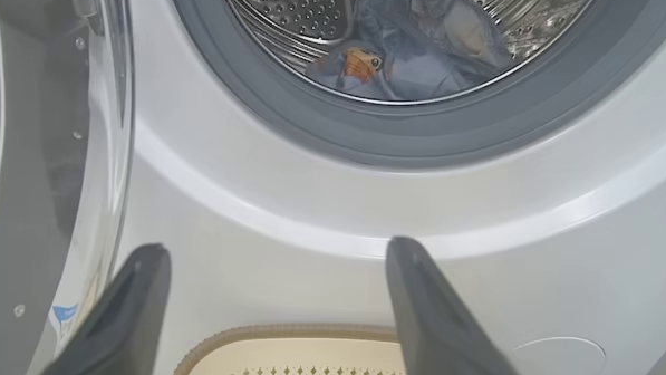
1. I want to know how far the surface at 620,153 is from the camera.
40 centimeters from the camera.
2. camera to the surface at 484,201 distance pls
43 centimeters or so.
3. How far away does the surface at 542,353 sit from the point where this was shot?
Roughly 51 centimeters from the viewpoint.
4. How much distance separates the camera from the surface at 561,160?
It's 40 centimeters away.
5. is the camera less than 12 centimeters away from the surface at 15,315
No
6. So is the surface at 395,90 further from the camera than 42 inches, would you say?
No
